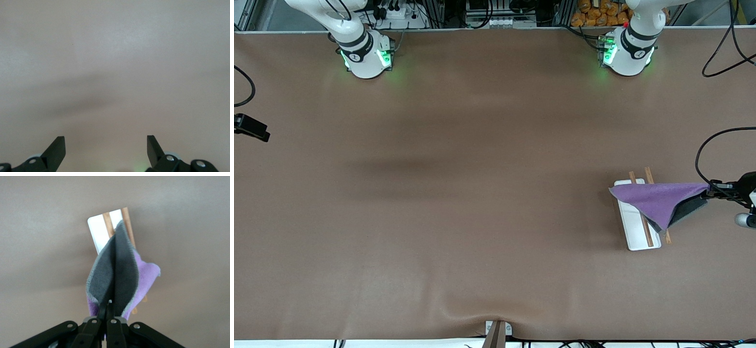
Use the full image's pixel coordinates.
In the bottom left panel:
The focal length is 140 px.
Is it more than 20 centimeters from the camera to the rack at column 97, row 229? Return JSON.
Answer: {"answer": true}
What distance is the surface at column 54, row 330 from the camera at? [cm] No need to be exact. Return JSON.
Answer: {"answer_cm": 11}
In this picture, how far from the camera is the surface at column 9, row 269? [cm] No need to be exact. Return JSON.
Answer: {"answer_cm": 37}
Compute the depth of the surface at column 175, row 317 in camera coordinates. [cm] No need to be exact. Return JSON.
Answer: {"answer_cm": 55}
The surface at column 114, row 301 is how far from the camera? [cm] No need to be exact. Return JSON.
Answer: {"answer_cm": 17}
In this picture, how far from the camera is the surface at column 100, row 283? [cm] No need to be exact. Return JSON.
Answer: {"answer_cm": 18}
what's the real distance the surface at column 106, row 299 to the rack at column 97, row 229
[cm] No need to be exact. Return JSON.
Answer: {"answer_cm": 26}
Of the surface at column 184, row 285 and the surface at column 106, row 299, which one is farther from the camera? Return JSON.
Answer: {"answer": "surface at column 184, row 285"}
